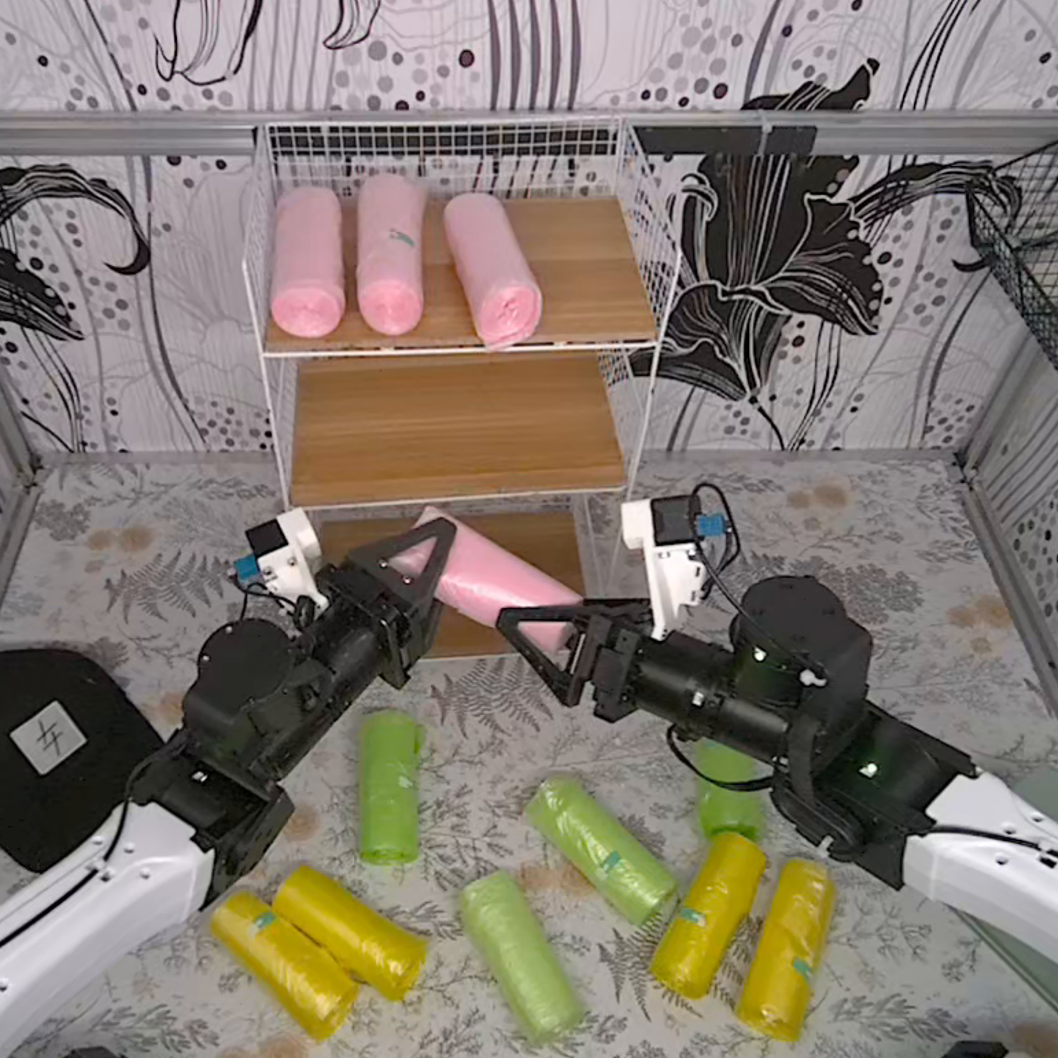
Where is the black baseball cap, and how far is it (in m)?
(4, 734), 0.915 m
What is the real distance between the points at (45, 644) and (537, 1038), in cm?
64.2
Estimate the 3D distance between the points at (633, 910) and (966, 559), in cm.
59.0
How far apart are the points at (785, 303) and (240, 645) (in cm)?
79.6
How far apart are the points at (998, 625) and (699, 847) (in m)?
0.446
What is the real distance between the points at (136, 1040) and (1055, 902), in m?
0.683
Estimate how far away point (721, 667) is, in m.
0.620
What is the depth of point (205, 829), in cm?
57.7
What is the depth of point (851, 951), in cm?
85.8
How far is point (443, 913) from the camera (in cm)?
88.6
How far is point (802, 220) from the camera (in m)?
1.042
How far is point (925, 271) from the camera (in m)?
1.089
